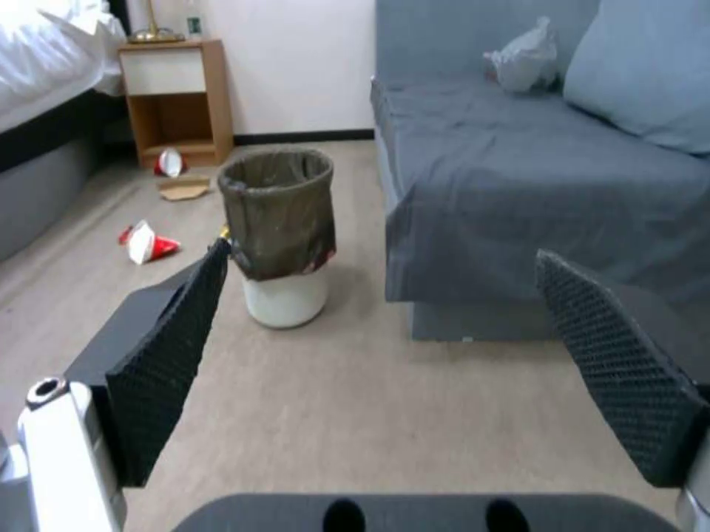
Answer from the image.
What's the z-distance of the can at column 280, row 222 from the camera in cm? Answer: Roughly 73 cm
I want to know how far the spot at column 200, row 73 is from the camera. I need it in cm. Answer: Roughly 161 cm
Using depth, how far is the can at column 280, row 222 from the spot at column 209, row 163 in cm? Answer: Roughly 123 cm
